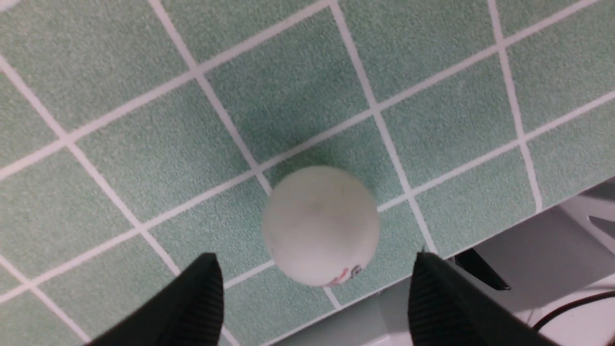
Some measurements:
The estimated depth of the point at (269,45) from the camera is 136mm.
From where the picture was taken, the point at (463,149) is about 165mm away.
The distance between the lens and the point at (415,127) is 158mm.
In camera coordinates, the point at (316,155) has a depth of 156mm.
